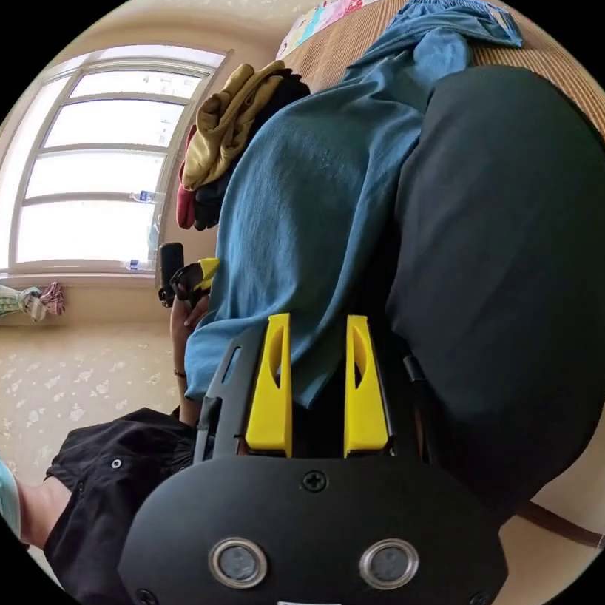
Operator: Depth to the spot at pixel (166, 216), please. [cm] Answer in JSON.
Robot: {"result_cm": 118.5}
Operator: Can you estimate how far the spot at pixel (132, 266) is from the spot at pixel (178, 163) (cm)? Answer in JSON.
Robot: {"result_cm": 77.7}
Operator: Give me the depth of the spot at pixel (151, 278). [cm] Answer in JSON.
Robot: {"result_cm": 123.5}
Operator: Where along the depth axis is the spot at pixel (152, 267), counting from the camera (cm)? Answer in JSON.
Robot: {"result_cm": 126.4}
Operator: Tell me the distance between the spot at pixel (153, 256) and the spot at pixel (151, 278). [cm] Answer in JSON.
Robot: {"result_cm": 16.2}
